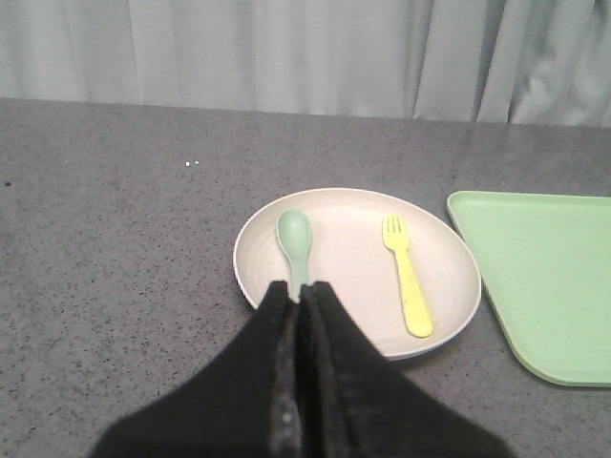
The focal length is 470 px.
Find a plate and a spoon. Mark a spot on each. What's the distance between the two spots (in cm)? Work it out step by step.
Plate: pixel (350, 258), depth ≈ 47.3 cm
Spoon: pixel (293, 231), depth ≈ 47.4 cm
Gap in the image plane ≈ 6.4 cm
Depth gap = 47.4 - 47.3 = 0.1 cm
Distance = √(gap in the image plane² + depth gap²) = √(6.4² + 0.1²) = 6.4 cm
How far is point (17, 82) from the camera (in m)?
0.738
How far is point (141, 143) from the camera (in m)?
0.653
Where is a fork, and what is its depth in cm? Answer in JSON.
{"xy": [416, 315], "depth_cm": 40.3}
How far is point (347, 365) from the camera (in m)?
0.080
